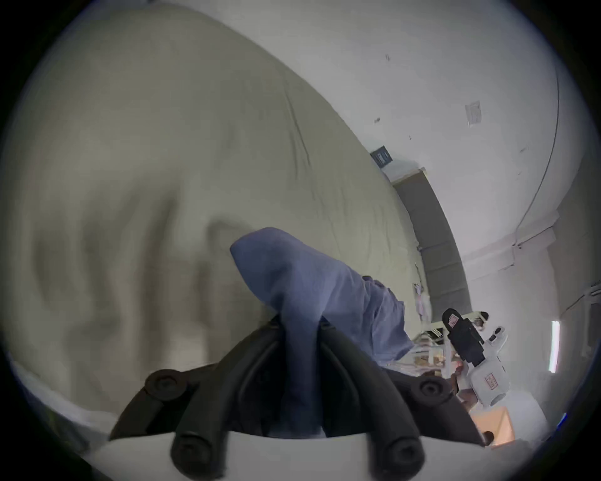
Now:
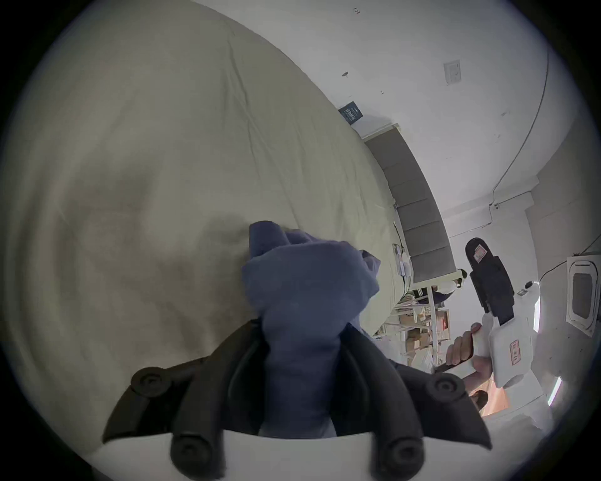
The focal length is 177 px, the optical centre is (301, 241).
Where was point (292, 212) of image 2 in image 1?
[334, 246]
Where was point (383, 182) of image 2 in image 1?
[408, 224]
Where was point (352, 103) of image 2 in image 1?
[383, 148]
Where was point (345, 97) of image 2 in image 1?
[377, 142]
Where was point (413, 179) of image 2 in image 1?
[436, 222]
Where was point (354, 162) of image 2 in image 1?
[382, 206]
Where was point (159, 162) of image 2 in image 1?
[258, 199]
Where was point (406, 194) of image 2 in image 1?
[429, 236]
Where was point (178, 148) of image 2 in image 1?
[269, 191]
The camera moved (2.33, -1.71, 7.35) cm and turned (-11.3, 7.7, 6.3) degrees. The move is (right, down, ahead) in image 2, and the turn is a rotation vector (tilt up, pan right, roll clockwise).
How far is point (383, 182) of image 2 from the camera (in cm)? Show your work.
In image 1: (408, 224)
Lens distortion: too large to triangulate
Depth by eye ≈ 99.3 cm
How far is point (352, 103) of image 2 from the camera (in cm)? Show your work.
In image 1: (383, 148)
Lens distortion: too large to triangulate
Depth by eye ≈ 94.3 cm
